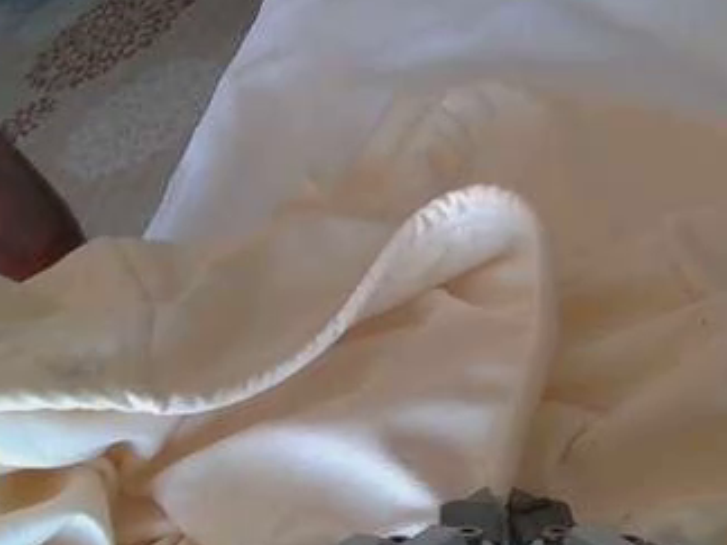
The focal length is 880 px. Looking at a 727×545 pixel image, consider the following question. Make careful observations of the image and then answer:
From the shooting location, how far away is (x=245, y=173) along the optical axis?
1.606 feet

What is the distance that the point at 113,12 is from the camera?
2827mm

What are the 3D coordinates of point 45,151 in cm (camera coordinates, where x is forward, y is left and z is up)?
(228.2, 78.2, 29.9)

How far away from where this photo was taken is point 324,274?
30.6 cm

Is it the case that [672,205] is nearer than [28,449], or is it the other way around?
[28,449]

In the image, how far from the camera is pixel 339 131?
47.4 cm

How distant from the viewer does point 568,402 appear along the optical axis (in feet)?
0.866

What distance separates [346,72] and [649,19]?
176mm

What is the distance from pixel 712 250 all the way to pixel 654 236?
0.079ft

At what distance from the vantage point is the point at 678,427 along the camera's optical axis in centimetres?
23.9

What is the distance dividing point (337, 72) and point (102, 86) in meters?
2.075

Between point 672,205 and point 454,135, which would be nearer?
point 672,205

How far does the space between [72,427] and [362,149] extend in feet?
0.710

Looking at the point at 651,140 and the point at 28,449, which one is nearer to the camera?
the point at 28,449

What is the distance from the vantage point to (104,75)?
2494 mm

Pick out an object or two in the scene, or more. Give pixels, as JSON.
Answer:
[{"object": "clothes", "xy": [420, 375]}]

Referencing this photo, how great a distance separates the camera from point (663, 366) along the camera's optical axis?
0.257 metres

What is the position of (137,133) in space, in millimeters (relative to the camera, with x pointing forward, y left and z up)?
(2136, 523, 324)
